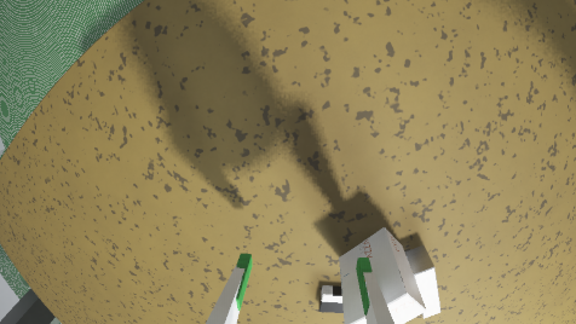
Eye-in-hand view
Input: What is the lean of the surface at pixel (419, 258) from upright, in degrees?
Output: 0
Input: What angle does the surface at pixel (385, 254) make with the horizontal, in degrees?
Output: 90
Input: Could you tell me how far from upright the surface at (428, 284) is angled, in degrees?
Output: 90
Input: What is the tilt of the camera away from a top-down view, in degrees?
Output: 22
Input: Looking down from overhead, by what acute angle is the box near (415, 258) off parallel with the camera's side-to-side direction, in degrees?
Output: 67
